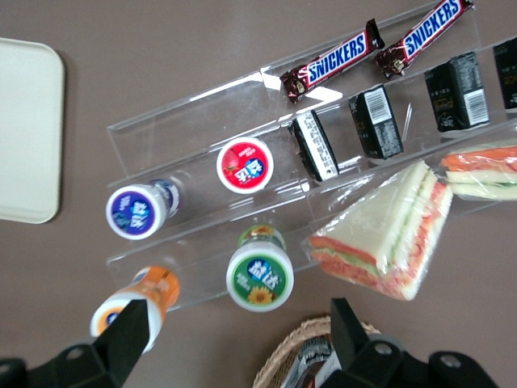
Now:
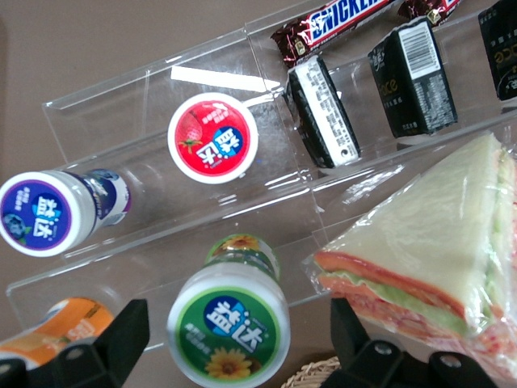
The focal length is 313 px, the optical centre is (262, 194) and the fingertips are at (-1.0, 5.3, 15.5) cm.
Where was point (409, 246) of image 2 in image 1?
[360, 233]
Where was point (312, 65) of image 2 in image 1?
[307, 115]
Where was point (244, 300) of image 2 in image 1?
[268, 261]
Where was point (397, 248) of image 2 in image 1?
[354, 233]
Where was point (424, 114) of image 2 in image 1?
[381, 147]
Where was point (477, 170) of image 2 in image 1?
[403, 188]
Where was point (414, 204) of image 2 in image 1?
[367, 207]
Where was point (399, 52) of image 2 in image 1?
[365, 106]
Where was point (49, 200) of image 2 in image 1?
[141, 204]
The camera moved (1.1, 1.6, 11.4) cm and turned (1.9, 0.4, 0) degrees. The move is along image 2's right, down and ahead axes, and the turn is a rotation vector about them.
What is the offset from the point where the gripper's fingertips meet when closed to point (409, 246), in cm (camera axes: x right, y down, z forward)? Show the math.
Match in image 1: (360, 233)
Lens distortion: small
Corrected for the turn = (360, 233) rotated by (-1.9, -0.4, 0) degrees = (358, 243)
Parallax in x = 358 - 409 = -51 px
Pixels from centre = 358 - 262 = 96 px
Depth = (focal length * move right - pixels from centre * move ahead) / parallax = (313 * 1.1 - 96 * 11.4) / (-51) = (344.3 - 1094.4) / (-51) = -750.1 / (-51) = 14.7 cm
Right of the camera ~ 7.0 cm
Down from the camera ~ 2.5 cm
From the fingertips = (right, down, depth) - fingertips = (7.0, 2.5, 14.7) - (-1.0, 5.3, 15.5) = (8.0, -2.8, -0.8) cm
If I closed now, would that point be between the fingertips? no
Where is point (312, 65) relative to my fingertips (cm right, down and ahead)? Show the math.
Match in image 1: (307, 115)
Lens distortion: small
Corrected for the turn = (307, 115) rotated by (-1.9, -0.4, 0) degrees = (304, 126)
Parallax in y = 126 - 65 = 61 px
Pixels from centre = 126 - 194 = -68 px
Depth = (focal length * move down - pixels from centre * move ahead) / parallax = (313 * 1.6 - (-68) * 11.4) / 61 = (500.8 - (-775.2)) / 61 = 1276 / 61 = 20.9 cm
Right of the camera = (x - centre x) * depth / focal length = (312 - 262) * 20.9 / 313 = 3.3 cm
Down from the camera = (y - centre y) * depth / focal length = (65 - 194) * 20.9 / 313 = -8.6 cm
From the fingertips = (right, down, depth) - fingertips = (3.3, -8.6, 20.9) - (-1.0, 5.3, 15.5) = (4.3, -13.9, 5.4) cm
If I closed now, would that point be between the fingertips? no
